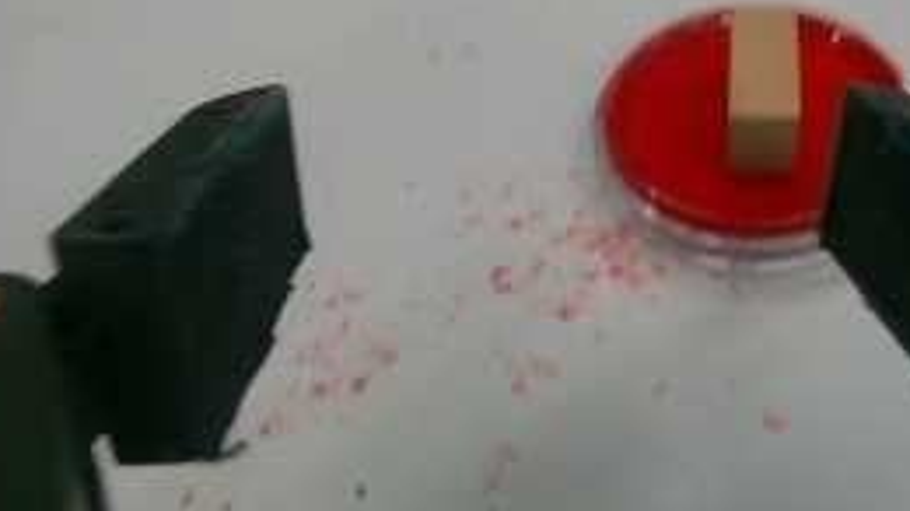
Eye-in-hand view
**width of the small wooden block at [764, 103] more than 1 in?
[A] No [B] Yes**
[A] No

**Must the small wooden block at [764, 103] go left or right to be in the horizontal centre of the picture?
[A] left [B] right**
[A] left

**To be placed on the red ink dish at [740, 218], does the small wooden block at [764, 103] have to go down or up in the frame?
[A] down [B] up**
[A] down

